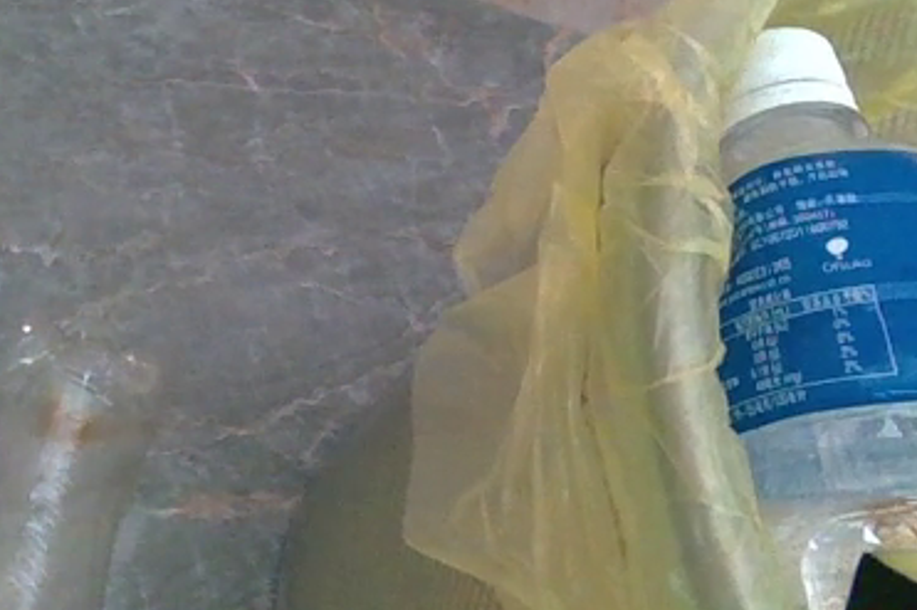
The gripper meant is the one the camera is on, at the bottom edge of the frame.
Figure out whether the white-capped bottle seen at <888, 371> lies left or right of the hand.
right
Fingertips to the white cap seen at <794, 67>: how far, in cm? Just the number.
15.3
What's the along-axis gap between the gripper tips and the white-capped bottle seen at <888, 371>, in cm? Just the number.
6.4
